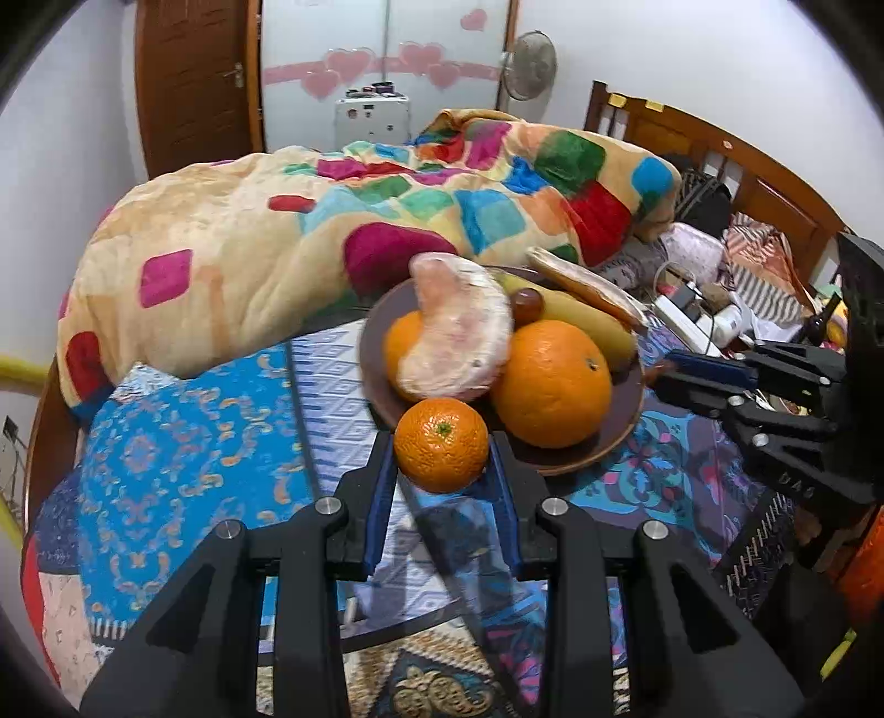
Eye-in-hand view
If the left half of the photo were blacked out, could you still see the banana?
yes
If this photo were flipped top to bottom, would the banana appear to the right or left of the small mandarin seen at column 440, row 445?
right
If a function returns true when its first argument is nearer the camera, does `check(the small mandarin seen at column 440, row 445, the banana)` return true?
yes
